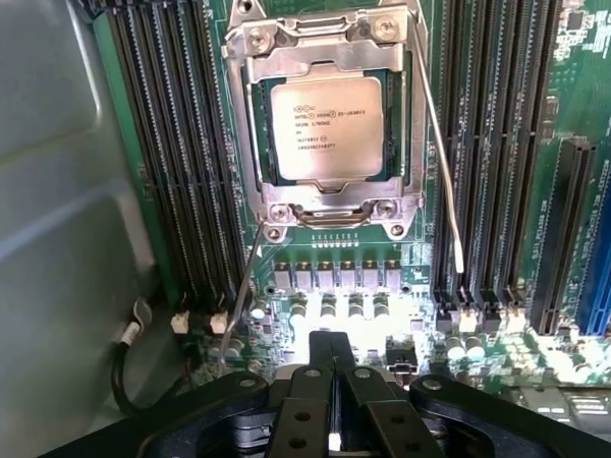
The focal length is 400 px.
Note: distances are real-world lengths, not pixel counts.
How much is the distance from the spot at pixel <198, 220> to the spot at pixel <504, 447>? Answer: 0.149 meters
Find a socket and give the pixel. Answer: <244, 115>
Give me the direct distance from the spot at pixel <185, 225> to the spot at pixel <349, 9>. Answer: 0.115 meters
Point to a green board. Answer: <431, 13>
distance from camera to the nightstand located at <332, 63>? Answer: not in frame
